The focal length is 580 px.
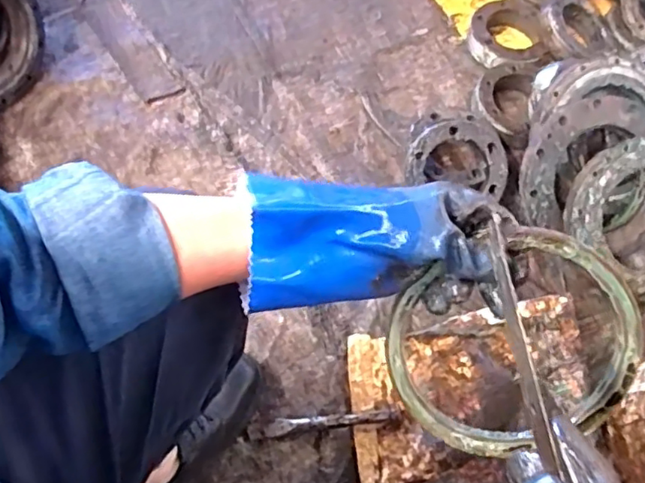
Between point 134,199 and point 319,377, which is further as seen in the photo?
point 319,377

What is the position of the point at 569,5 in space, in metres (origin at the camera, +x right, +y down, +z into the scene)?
(0.452, -0.432, 1.062)

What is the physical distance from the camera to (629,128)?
85.3 cm

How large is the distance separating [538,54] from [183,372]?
88.6 centimetres

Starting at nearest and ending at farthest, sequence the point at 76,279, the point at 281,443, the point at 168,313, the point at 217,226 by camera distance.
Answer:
the point at 76,279 → the point at 217,226 → the point at 168,313 → the point at 281,443

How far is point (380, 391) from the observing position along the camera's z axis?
801 mm

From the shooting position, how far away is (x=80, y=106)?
1.016m

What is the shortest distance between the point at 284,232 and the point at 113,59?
33.41 inches

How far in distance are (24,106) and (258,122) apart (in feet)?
1.300

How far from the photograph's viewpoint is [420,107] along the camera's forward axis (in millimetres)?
1034

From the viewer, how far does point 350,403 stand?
798mm

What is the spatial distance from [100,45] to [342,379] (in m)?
0.762

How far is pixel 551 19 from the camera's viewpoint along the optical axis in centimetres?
103.2

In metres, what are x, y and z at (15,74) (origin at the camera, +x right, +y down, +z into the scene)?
(-0.524, -0.285, 1.028)

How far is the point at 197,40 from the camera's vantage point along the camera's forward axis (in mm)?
1115

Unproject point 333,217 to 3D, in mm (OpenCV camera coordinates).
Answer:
(7, -15, 375)

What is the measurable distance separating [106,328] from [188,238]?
7.5 cm

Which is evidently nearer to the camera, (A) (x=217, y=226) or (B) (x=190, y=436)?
(A) (x=217, y=226)

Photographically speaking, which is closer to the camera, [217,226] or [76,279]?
[76,279]

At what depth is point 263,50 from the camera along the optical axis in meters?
1.109

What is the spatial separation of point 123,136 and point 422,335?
595 mm

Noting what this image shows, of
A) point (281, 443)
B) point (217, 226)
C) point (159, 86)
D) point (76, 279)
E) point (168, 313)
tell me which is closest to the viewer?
point (76, 279)

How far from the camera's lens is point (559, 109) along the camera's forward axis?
2.851ft
